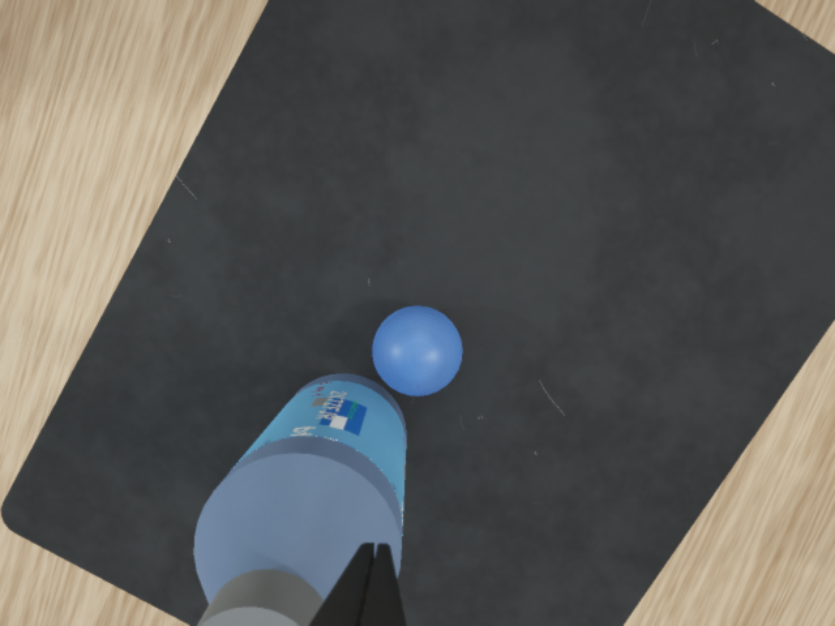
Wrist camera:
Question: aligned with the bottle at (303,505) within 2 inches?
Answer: Yes

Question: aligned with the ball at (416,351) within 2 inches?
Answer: Yes

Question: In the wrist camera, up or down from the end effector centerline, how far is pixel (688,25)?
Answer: Offset is 6.2 inches up.

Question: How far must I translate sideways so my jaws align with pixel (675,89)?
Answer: It comes to 4.7 inches right.

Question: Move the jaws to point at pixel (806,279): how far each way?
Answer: Go 7.4 inches right and 1.7 inches up.

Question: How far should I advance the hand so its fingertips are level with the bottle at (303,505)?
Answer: About 1.5 inches, forward only.

